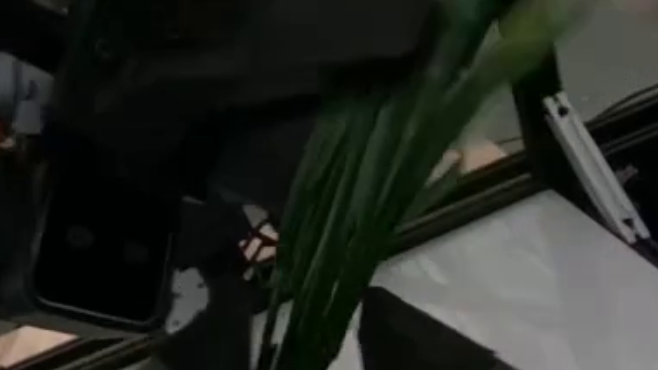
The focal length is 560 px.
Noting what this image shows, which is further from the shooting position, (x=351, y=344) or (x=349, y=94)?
(x=351, y=344)

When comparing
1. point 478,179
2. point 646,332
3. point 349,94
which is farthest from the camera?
point 478,179

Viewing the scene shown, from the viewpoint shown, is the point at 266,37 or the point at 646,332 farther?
the point at 646,332

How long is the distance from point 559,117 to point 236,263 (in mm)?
354

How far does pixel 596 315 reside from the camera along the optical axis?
1.505 feet

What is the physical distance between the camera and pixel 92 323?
15.3cm

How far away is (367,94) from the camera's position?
10.4 cm

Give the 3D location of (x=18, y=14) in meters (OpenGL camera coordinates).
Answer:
(-0.075, 0.041, -0.129)

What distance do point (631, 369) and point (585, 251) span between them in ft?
0.436

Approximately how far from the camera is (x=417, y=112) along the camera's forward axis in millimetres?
99

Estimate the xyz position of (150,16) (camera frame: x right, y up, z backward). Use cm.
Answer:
(-4.1, 3.9, -12.7)

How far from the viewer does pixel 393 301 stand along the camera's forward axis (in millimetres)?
98

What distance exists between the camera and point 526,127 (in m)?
0.597

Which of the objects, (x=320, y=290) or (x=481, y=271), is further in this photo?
(x=481, y=271)

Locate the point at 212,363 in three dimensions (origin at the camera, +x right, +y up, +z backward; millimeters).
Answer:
(-15, -23, -70)

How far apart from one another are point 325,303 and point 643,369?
1.293 ft

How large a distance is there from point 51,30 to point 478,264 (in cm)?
48.4

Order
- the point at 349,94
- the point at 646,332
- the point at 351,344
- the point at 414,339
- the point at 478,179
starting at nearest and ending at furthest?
the point at 414,339 → the point at 349,94 → the point at 646,332 → the point at 351,344 → the point at 478,179

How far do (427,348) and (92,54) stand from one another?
0.315 feet

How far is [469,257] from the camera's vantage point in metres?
0.564

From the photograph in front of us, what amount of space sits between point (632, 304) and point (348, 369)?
0.231 meters

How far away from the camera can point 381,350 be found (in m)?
0.091

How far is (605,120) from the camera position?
0.666 m
